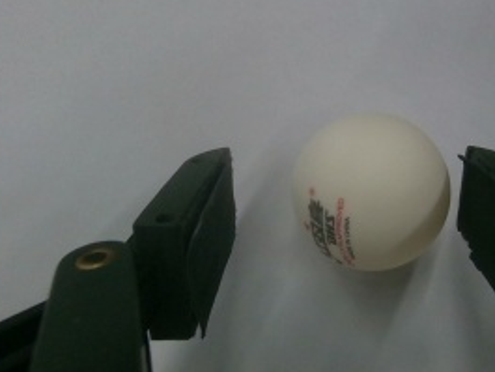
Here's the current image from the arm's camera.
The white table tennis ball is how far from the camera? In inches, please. 3.5
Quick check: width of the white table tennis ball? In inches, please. 1.4
